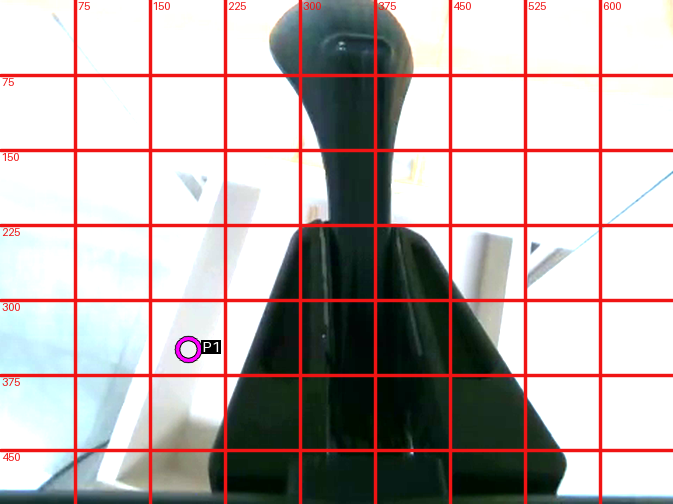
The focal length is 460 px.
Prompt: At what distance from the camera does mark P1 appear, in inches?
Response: roughly 19.3 inches

